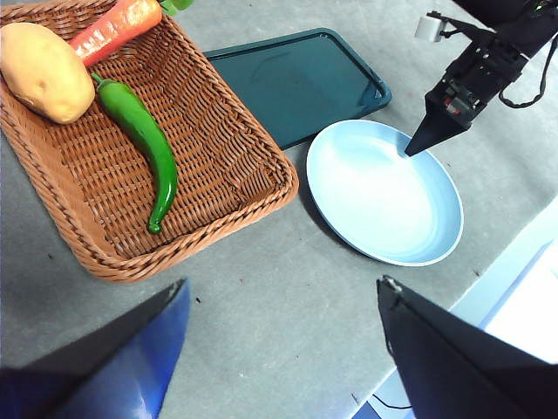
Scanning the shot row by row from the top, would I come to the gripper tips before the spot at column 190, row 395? Yes.
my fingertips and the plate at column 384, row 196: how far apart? About 14.2 in.
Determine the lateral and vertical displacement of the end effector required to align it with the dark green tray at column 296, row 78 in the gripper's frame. Right by 0.6 in and up by 2.0 in.
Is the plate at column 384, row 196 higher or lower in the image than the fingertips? Higher.
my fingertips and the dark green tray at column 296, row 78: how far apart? About 17.6 in.
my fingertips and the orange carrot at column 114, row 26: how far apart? About 14.6 in.
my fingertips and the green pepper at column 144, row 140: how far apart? About 11.1 in.
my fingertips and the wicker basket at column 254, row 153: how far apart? About 10.5 in.
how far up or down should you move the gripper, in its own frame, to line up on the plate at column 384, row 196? Down by 3.1 in.
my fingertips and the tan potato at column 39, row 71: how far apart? About 12.5 in.
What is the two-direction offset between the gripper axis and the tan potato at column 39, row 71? Left by 8.0 in and up by 2.5 in.
